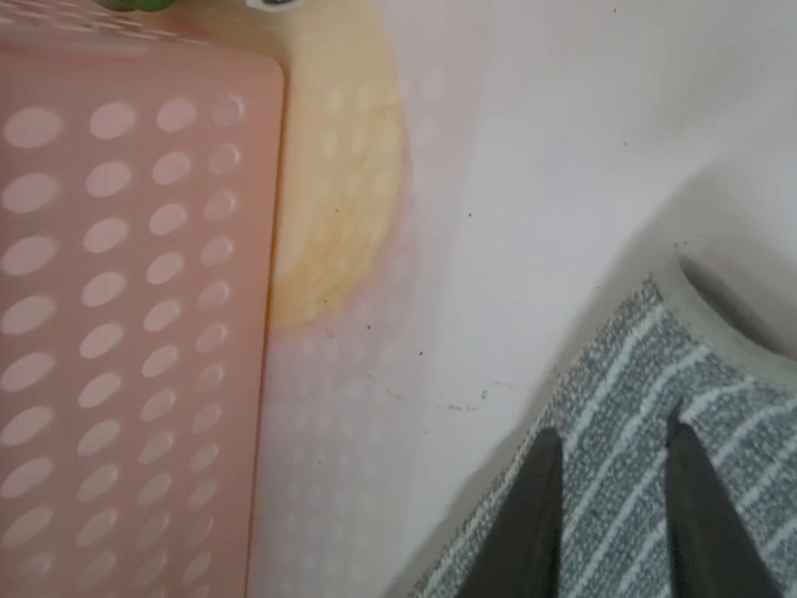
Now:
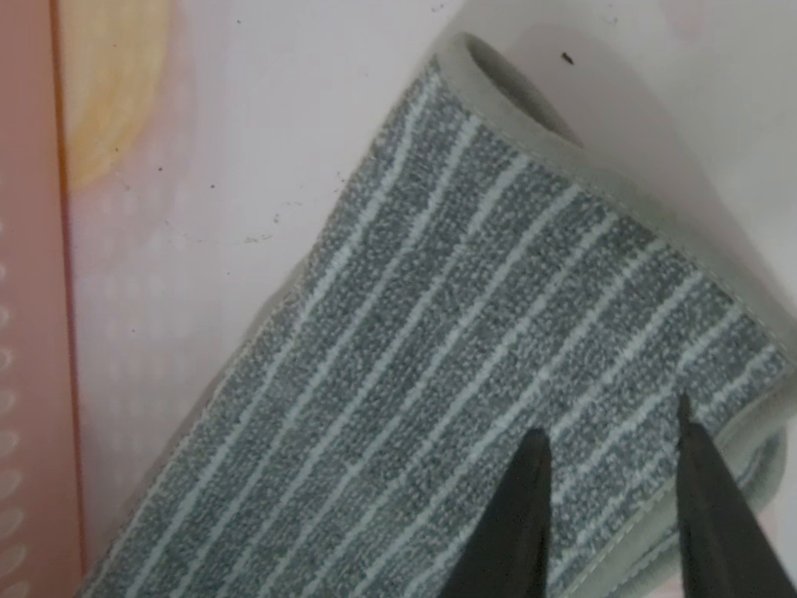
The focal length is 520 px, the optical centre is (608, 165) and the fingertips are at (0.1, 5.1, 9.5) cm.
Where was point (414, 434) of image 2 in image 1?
out of view
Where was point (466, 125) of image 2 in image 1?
[694, 353]
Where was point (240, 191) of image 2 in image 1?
[449, 363]
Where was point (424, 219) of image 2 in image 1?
[636, 422]
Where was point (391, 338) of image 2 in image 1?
[606, 529]
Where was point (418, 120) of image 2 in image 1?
[640, 342]
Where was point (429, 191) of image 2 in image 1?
[642, 398]
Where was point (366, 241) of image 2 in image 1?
[581, 446]
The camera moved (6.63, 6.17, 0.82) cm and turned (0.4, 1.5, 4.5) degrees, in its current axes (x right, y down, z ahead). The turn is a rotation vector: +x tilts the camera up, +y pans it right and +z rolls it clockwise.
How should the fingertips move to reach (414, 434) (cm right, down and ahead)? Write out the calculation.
In image 1: out of view, so can't triangulate
Depth ≈ 15.5 cm
Right of the camera ≈ -5.8 cm
Down from the camera ≈ 7.5 cm
From the fingertips = (right, down, depth) − fingertips = (-5.8, 7.5, 15.5) − (0.1, 5.1, 9.5) = (-5.9, 2.4, 6.0) cm
Between the fingers? no
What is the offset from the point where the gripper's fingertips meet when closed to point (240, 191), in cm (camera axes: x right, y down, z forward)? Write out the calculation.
In image 1: (449, 363)
Lens distortion: small
Corrected for the turn = (449, 363) rotated by (-0.4, -1.5, -4.5) degrees = (450, 381)
Parallax in x = 450 − 240 = 210 px
Pixels from centre = 450 − 608 = -158 px
Depth = (focal length × move right − pixels from centre × move ahead) / parallax = (520 × 6.63 − (-158) × 0.82) / 210 = (3447.6 − (-129.56)) / 210 = 3577.16 / 210 = 17.0 cm
Right of the camera = (x − centre x) × depth / focal length = (240 − 608) × 17.0 / 520 = -12.0 cm
Down from the camera = (y − centre y) × depth / focal length = (191 − 165) × 17.0 / 520 = 0.8 cm
From the fingertips = (right, down, depth) − fingertips = (-12.0, 0.8, 17.0) − (0.1, 5.1, 9.5) = (-12.1, -4.3, 7.5) cm
Between the fingers? no
